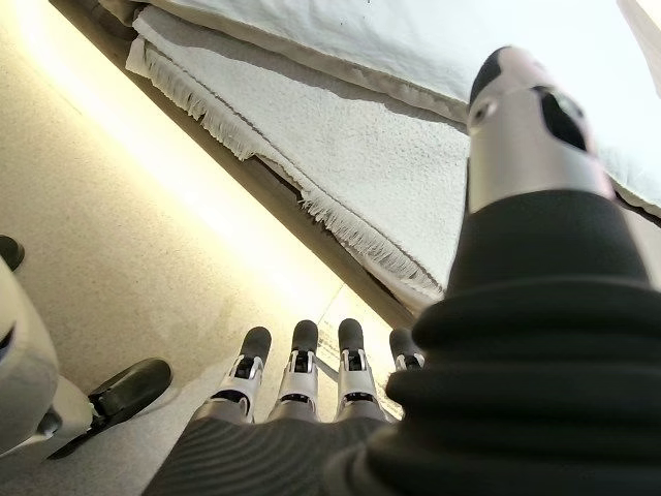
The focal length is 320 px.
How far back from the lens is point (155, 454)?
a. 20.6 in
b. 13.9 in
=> a.
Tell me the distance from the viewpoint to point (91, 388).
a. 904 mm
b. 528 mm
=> b.
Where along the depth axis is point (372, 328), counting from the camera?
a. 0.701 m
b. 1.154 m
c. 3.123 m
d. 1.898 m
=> a.
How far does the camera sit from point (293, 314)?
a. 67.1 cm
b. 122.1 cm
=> a.
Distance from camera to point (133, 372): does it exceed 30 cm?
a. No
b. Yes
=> b.
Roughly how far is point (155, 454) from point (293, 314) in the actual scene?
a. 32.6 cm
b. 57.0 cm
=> a.
